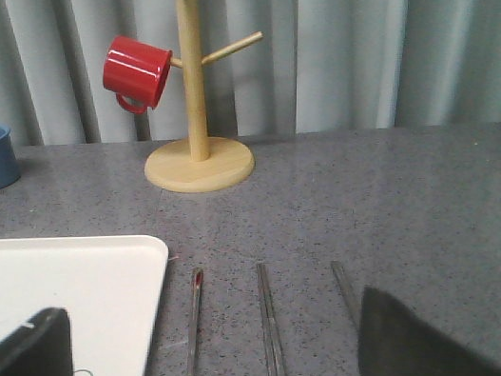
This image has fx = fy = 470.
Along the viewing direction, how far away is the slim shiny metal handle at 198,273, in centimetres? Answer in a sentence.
Looking through the camera, the slim shiny metal handle at 198,273 is about 44.6 cm away.
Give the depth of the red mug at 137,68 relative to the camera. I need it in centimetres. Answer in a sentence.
From the viewpoint of this photo, the red mug at 137,68 is 55.0 cm away.
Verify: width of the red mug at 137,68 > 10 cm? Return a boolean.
false
